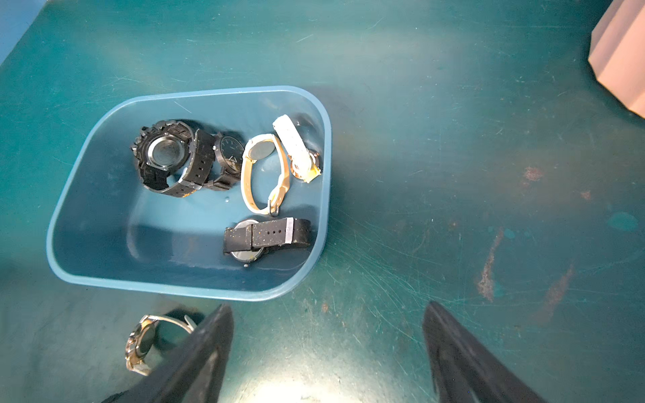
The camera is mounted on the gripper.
Give the distance from the end effector fingertips to the blue-grey storage box at pixel (327, 157). (Unit: m)
~0.114 metres

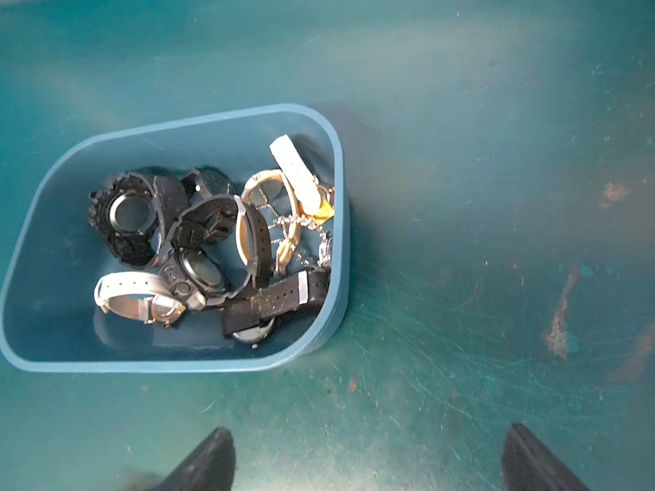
Give the distance from the end effector fingertips to the white-strapped watch. (Unit: m)
~0.203 metres

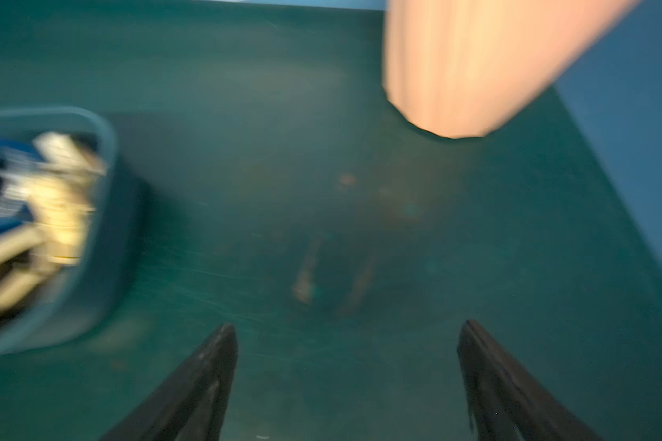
Give the distance from the end effector fingertips to the ribbed peach flower pot at pixel (477, 44). (Unit: m)
~0.205 metres

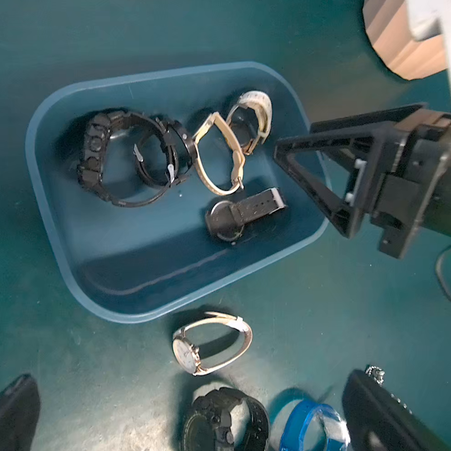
Give the distance from the end effector fingertips to the storage box at pixel (148, 260). (Unit: m)
~0.176 metres

